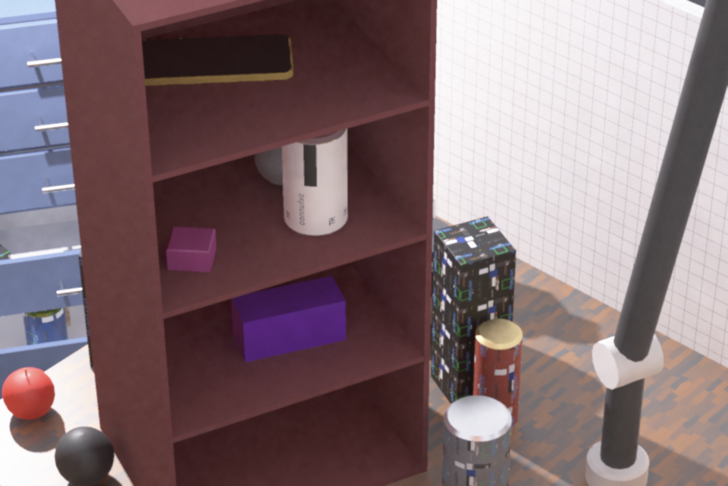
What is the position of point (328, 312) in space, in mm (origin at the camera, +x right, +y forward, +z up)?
(-38, 2245, -75)

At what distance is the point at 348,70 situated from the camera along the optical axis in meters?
2.098

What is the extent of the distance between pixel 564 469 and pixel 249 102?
60.6cm

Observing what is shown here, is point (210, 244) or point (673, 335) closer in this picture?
point (210, 244)

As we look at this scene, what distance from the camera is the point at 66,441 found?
2.310m

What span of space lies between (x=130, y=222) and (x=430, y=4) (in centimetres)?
36.3

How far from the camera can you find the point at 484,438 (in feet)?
7.360

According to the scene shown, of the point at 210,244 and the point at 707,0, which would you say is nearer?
the point at 707,0

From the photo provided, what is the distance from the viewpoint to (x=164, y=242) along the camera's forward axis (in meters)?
2.143

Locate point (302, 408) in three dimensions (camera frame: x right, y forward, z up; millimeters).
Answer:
(-71, 2434, -194)

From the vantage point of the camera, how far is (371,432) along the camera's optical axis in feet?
7.878

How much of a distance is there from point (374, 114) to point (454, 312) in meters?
0.397

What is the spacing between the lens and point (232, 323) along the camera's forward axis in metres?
2.300

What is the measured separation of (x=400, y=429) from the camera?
7.819ft

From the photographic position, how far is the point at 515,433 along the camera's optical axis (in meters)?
2.410

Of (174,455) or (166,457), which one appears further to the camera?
(174,455)

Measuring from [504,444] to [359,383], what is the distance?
261 millimetres
